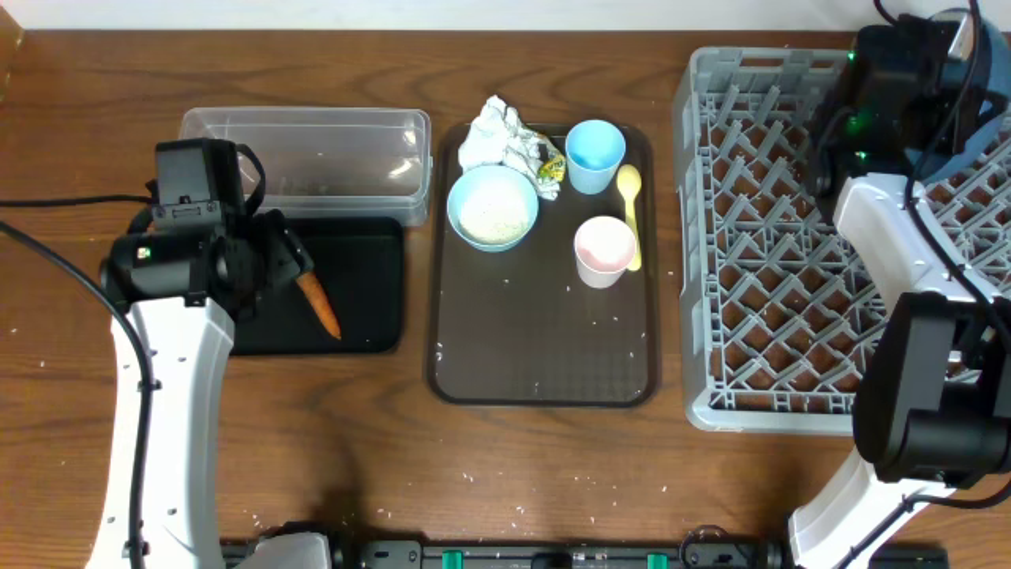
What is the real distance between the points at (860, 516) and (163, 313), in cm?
53.8
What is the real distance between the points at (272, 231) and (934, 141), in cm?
64.7
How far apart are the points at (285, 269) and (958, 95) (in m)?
0.647
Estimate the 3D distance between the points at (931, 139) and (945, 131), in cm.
1.6
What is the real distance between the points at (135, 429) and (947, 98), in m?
0.739
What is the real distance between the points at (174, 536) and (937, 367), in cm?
47.9
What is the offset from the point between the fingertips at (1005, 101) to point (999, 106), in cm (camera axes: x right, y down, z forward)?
-1.0, 0.6, -0.6
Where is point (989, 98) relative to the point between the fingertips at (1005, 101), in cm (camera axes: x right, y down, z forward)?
-2.6, 0.1, -1.5
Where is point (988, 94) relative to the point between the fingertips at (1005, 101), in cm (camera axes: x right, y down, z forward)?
-3.0, -0.3, -1.7
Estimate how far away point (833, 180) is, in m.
0.652
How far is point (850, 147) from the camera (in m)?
0.674
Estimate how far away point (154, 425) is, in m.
0.428
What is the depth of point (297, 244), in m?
0.689
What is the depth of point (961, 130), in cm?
68.0
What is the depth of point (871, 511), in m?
0.563
